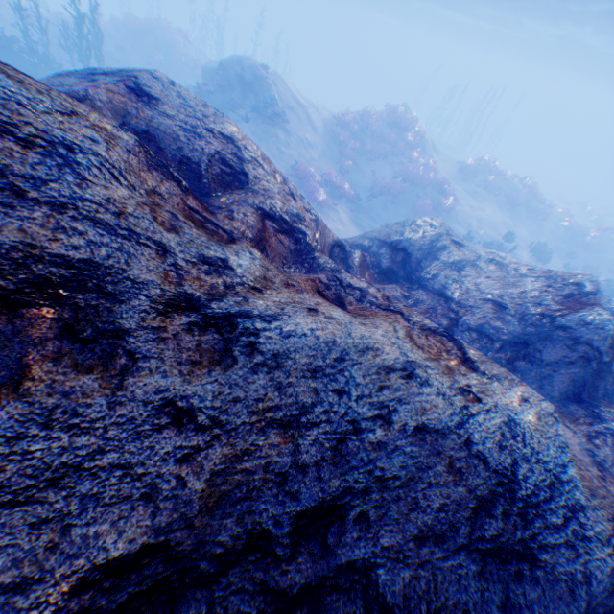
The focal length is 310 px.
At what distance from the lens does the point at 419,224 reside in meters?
7.93

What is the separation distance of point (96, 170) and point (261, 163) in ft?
9.42

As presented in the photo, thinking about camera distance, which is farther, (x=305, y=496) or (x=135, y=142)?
(x=135, y=142)

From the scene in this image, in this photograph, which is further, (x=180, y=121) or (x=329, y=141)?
(x=329, y=141)

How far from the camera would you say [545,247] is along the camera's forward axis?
755 inches

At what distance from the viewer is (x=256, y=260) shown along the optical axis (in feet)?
9.83

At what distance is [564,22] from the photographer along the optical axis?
25.5 metres

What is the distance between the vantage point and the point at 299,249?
441cm

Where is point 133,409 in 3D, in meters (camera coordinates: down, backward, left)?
(0.59, -1.78, 1.00)

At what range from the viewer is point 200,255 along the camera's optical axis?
2.49 meters

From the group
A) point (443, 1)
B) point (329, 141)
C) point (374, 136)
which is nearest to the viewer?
point (329, 141)

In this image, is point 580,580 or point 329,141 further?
point 329,141

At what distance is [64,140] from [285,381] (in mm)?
2256

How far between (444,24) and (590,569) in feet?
196

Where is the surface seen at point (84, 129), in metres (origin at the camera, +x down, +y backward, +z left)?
(-1.31, -2.26, 1.63)

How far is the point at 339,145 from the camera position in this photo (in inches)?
748

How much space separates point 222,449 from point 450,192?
21.5m

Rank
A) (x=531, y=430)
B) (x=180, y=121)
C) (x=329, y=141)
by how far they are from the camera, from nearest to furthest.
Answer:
(x=531, y=430), (x=180, y=121), (x=329, y=141)

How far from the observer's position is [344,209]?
1753 cm

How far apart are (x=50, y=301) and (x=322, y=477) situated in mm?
2021

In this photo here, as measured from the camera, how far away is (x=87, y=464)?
158cm

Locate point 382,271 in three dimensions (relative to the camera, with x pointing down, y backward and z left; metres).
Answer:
(-0.80, -7.01, -1.72)

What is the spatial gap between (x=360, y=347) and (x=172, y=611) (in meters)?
2.10
